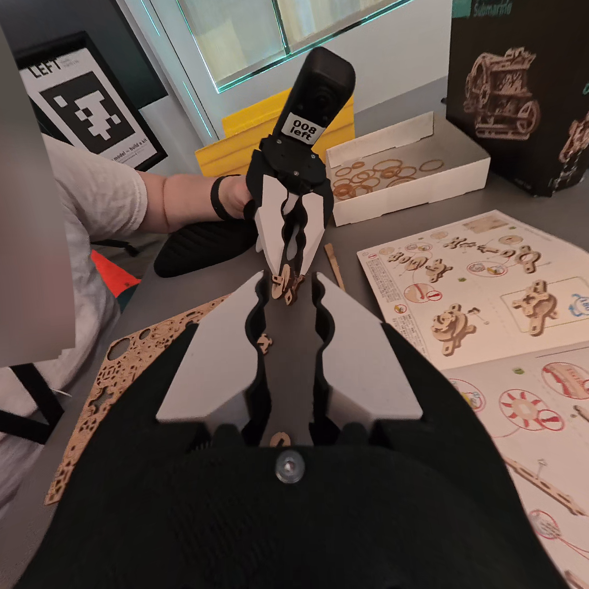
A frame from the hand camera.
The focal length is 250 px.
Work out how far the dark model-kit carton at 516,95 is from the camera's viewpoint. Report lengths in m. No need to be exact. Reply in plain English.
The dark model-kit carton at 516,95 sits 0.23 metres from the camera.
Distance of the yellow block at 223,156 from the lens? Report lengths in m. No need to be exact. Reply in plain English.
The range from the camera to the yellow block at 223,156 is 0.44 metres.
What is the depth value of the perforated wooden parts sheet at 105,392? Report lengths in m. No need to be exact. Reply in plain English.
In this image, the depth of the perforated wooden parts sheet at 105,392 is roughly 0.27 metres.
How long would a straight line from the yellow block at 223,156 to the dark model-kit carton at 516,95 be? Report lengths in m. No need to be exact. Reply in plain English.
Measured point to point, the yellow block at 223,156 and the dark model-kit carton at 516,95 are 0.40 metres apart.
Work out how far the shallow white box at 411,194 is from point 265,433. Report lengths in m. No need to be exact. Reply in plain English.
The shallow white box at 411,194 and point 265,433 sit about 0.29 metres from each other.
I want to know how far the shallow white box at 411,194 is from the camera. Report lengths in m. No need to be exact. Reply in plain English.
The range from the camera to the shallow white box at 411,194 is 0.28 metres.
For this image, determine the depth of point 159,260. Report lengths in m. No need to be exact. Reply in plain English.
Point 159,260 sits 0.40 metres from the camera.
